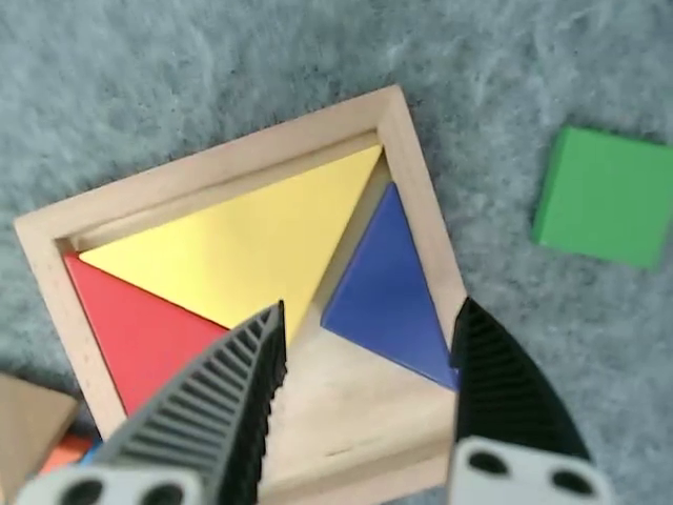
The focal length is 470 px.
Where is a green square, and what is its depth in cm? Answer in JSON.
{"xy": [606, 204], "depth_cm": 14.2}
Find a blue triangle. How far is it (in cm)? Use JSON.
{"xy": [380, 307], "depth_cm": 15.3}
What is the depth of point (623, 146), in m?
0.140
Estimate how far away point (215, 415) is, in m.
0.088
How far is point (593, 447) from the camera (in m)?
0.160
